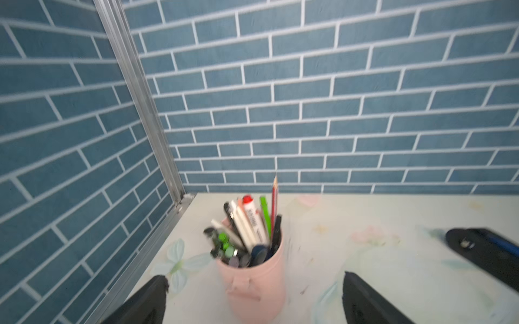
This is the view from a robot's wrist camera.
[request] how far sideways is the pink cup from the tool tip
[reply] 4 millimetres right
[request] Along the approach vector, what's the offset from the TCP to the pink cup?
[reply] 68 millimetres
